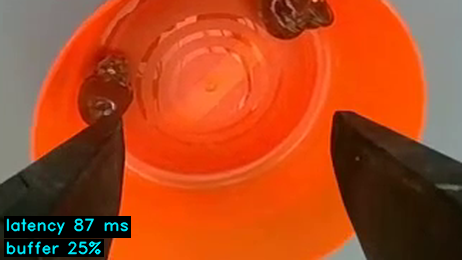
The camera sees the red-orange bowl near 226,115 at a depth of 180 millimetres.
